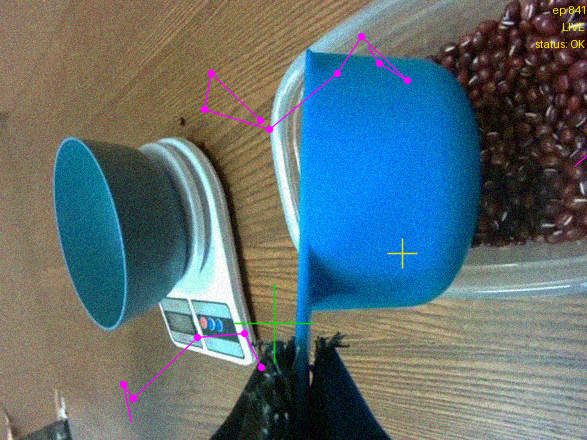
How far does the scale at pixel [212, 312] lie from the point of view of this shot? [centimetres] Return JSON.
{"result_cm": 37.9}

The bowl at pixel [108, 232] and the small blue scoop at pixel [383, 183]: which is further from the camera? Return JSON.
{"result": "bowl"}

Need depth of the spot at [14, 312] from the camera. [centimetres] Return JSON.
{"result_cm": 96.3}

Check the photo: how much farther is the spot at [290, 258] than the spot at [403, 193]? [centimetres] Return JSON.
{"result_cm": 22.2}

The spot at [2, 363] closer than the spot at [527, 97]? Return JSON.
{"result": false}

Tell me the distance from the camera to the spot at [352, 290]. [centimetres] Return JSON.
{"result_cm": 9.9}

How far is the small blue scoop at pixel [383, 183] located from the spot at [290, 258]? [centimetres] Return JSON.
{"result_cm": 22.7}

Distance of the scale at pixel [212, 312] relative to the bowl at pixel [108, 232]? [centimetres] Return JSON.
{"result_cm": 14.7}

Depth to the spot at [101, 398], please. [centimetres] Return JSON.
{"result_cm": 76.1}

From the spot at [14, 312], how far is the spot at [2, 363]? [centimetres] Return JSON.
{"result_cm": 11.5}

